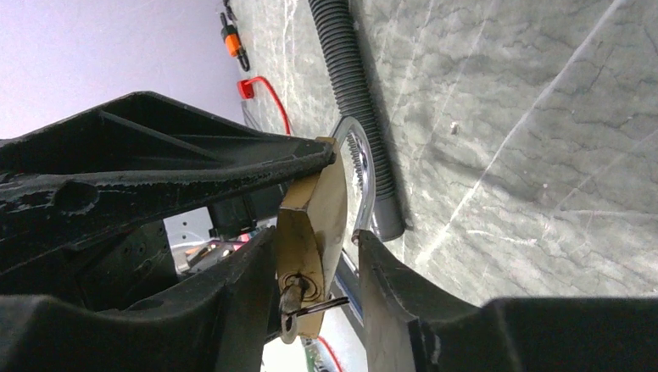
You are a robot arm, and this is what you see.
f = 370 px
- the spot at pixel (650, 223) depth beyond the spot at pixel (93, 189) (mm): 23
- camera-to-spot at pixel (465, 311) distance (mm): 69
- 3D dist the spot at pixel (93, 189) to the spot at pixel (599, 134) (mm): 155
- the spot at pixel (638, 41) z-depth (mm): 105
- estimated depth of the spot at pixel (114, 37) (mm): 649
